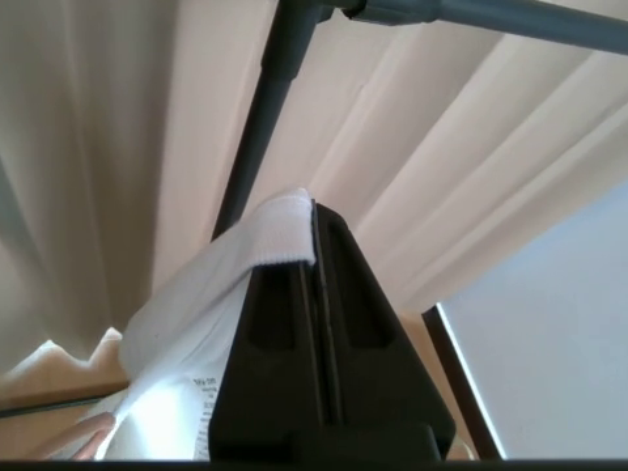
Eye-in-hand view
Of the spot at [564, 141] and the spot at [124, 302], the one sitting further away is the spot at [124, 302].
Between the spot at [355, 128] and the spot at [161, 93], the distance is 298 mm.
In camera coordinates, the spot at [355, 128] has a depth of 659 mm.
